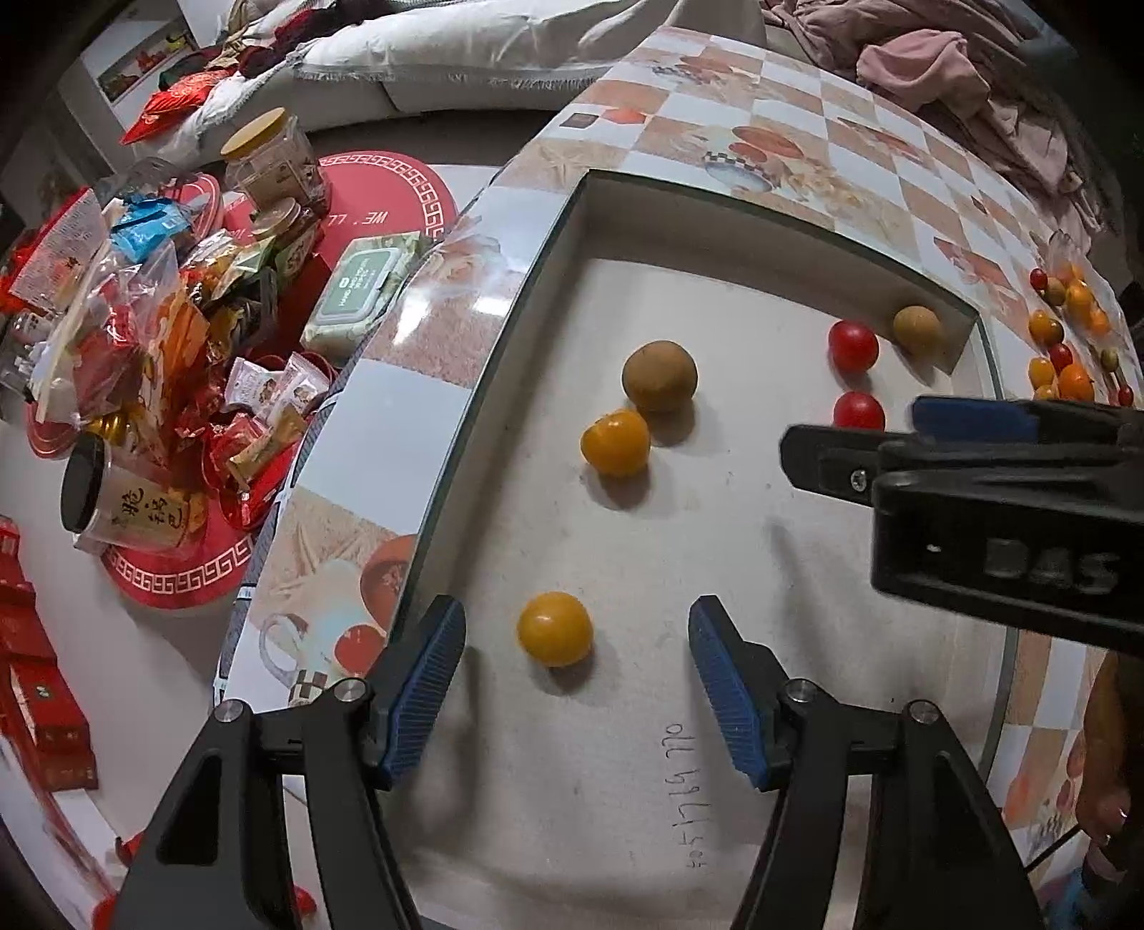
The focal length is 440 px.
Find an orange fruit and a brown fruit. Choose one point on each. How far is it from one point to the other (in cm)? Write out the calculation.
Orange fruit: at (615, 441), depth ≈ 13.3 cm
Brown fruit: at (658, 366), depth ≈ 13.7 cm
Offset in the image plane ≈ 2.9 cm
Depth offset = 13.7 − 13.3 = 0.4 cm
Distance = √(offset in the image plane² + depth offset²) = √(2.9² + 0.4²) = 2.9 cm
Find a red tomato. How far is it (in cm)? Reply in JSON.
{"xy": [858, 411], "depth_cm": 13.3}
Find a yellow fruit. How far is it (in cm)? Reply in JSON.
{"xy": [555, 627], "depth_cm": 11.7}
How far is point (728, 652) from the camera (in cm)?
9.0
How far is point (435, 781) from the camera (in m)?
0.12
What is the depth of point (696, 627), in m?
0.11
